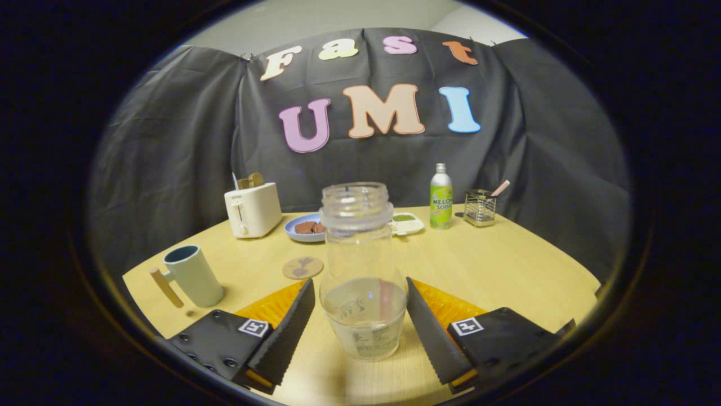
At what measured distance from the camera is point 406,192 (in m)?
0.822

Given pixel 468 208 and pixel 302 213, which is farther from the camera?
pixel 302 213

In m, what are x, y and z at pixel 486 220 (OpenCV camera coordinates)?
(0.348, 0.035, 0.438)

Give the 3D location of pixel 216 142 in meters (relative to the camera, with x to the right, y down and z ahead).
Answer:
(-0.839, -0.440, 0.716)

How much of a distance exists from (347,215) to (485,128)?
892 millimetres

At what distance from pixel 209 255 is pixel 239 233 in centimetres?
13.1

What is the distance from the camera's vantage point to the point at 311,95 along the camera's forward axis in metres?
0.735

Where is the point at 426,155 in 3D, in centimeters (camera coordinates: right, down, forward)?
(27.6, -27.4, 74.9)

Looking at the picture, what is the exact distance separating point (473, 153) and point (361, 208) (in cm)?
81.5

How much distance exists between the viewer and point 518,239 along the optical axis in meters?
0.341

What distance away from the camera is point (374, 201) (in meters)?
0.095

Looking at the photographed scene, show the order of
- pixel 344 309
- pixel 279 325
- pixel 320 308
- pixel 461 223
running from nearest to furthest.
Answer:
pixel 279 325
pixel 344 309
pixel 320 308
pixel 461 223

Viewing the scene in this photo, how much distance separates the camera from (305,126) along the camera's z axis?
796 millimetres

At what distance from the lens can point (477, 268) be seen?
28.5 cm

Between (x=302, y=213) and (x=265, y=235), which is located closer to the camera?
(x=265, y=235)

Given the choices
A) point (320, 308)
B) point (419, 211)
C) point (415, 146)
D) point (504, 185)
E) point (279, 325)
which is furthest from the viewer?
point (415, 146)

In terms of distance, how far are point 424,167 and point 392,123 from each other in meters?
0.271

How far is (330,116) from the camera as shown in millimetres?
760

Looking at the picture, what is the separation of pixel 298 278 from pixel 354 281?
24.6 centimetres

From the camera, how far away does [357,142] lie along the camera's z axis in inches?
30.85

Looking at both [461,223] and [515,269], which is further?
[461,223]

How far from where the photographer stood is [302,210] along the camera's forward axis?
3.095 feet

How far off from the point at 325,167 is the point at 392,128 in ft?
1.241
